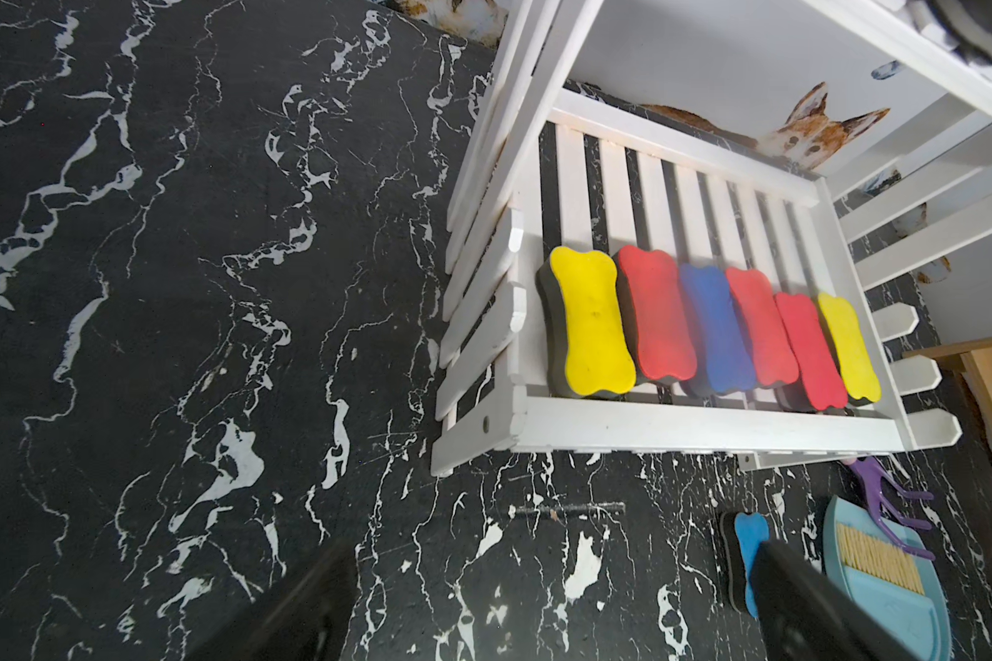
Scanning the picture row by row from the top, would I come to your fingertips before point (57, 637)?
yes
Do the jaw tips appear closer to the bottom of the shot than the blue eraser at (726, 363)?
yes
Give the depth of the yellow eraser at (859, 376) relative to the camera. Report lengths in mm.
272
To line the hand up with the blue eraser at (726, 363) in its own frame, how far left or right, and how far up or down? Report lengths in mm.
right 90, down 30
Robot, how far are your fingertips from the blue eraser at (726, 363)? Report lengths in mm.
160
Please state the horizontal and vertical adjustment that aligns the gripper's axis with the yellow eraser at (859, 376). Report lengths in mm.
right 197, down 63
